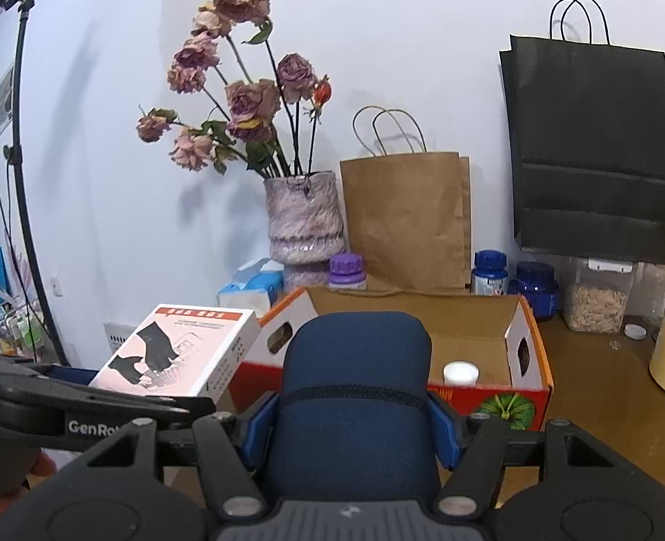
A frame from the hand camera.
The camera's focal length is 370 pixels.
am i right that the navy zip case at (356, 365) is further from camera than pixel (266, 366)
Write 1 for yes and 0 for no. 0
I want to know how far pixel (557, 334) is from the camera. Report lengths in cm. That's 47.7 cm.
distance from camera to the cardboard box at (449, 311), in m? Roughly 0.496 m.
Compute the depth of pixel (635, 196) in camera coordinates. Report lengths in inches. Its depth is about 14.9 in.
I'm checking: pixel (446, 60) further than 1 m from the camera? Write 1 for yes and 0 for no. 0
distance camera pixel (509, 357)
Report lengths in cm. I'd say 42.1 cm.
